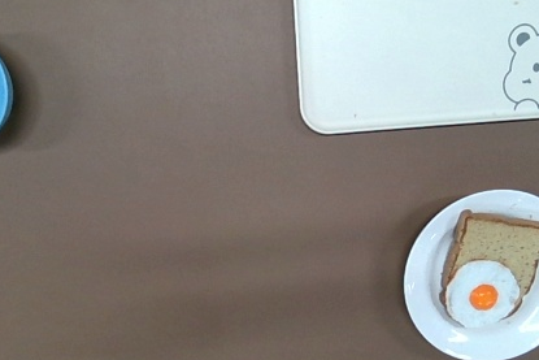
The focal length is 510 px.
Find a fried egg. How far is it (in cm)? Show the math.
Position in the image: (485, 291)
Edges: (446, 293), (518, 293)
Size in the image = 518 - 446 = 72 px
True size ≈ 9.1 cm
Distance from the camera = focal length * true size / size in the image = 510 * 9.1 / 72 = 64.5 cm
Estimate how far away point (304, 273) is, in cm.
64.0
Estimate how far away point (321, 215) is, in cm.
62.6
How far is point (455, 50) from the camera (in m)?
0.588
